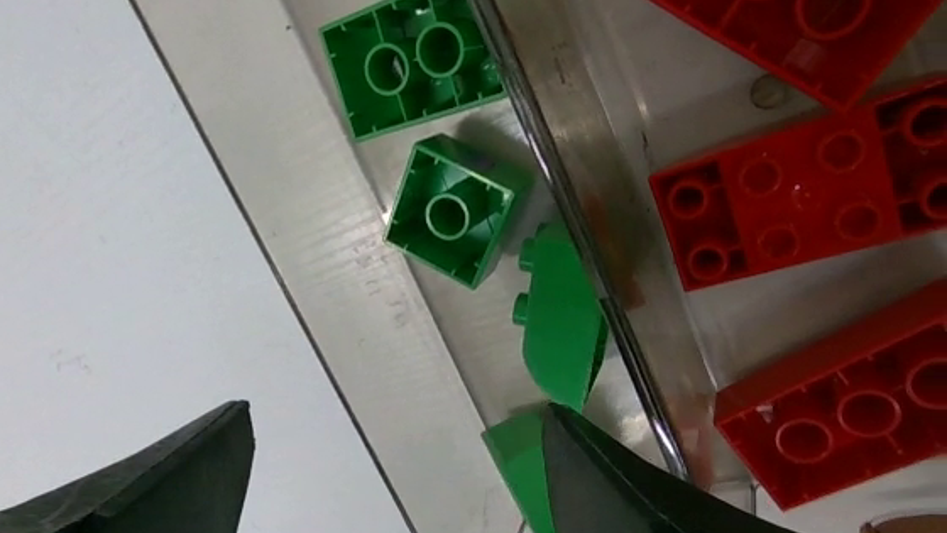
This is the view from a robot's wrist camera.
If we cropped this photo down to only its left half, would the red lego at pixel (x=821, y=7) still be in it?

no

If this photo were mirrored horizontally, would the red lego at pixel (x=821, y=7) appear to the right or left of the dark green lego at pixel (x=411, y=60)?

left

